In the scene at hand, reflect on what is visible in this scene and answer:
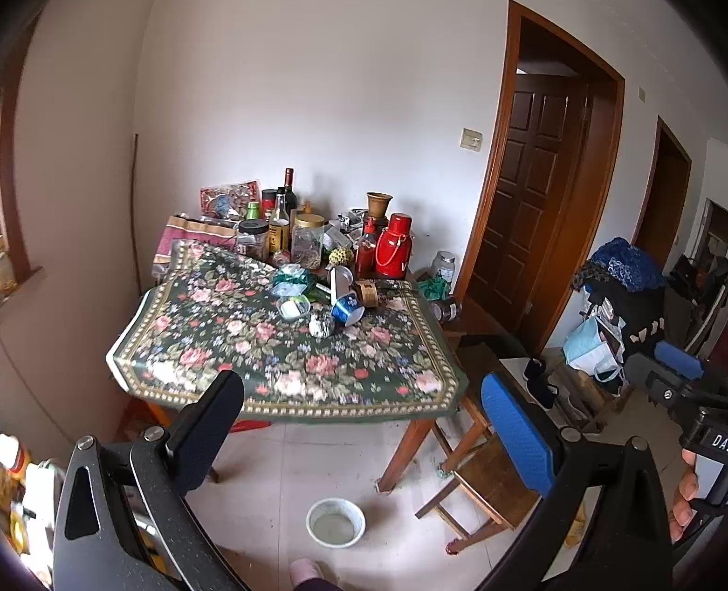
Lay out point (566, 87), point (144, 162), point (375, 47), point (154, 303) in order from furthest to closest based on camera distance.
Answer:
point (566, 87), point (144, 162), point (375, 47), point (154, 303)

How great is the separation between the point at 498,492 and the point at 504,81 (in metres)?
1.43

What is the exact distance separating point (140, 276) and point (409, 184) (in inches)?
51.07

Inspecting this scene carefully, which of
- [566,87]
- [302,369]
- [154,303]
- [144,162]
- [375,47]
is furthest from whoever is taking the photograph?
[566,87]

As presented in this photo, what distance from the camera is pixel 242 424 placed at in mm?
1036

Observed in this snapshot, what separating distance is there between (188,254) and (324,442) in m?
0.91

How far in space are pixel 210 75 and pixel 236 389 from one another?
1186mm

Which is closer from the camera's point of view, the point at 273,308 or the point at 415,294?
the point at 273,308

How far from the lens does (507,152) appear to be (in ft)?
5.65

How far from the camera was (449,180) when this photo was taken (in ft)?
3.48

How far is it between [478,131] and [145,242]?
4.994 ft

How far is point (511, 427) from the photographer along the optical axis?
0.09 meters

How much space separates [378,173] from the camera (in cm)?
102.8

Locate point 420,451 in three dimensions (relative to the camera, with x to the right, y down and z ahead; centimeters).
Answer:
(24.9, 69.7, 111.8)

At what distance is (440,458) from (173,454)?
129.7cm

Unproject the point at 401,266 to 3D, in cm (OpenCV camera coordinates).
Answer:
(11.3, -8.6, 84.3)

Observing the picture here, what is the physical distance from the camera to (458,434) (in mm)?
1203

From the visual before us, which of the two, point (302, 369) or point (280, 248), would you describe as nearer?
point (302, 369)

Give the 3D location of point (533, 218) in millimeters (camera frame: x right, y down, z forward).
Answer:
(1143, -515, 1634)

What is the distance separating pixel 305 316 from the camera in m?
0.66

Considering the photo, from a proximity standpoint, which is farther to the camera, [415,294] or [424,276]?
[424,276]

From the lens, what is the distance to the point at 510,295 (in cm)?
191.3

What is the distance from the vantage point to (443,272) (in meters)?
1.19
